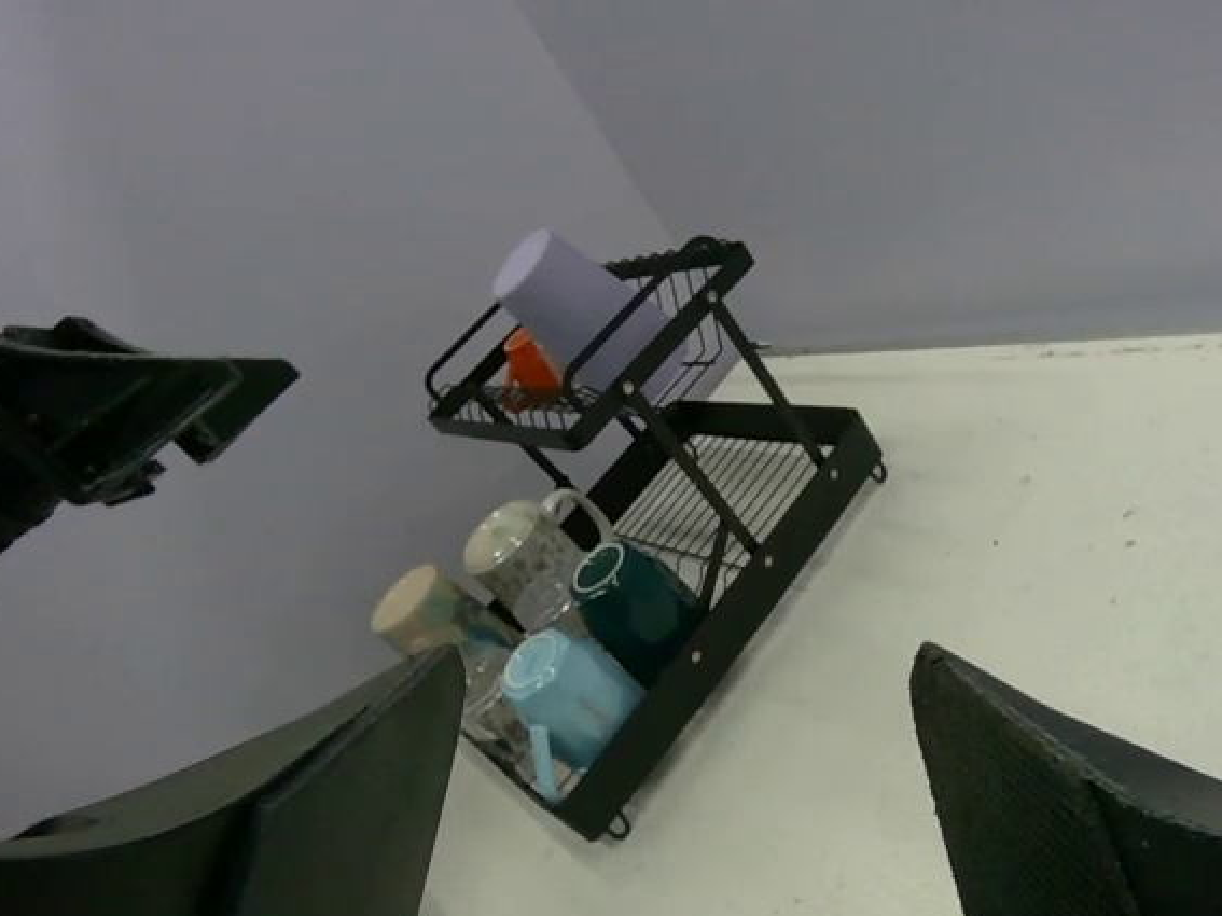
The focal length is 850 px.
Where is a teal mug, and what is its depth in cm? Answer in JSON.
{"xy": [645, 604], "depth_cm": 61.5}
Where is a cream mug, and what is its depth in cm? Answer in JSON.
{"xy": [429, 611], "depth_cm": 70.0}
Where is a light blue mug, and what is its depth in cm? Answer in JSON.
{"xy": [565, 690], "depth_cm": 58.2}
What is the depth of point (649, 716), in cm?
60.8
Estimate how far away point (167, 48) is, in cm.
68.7
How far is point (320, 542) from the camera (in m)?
0.808
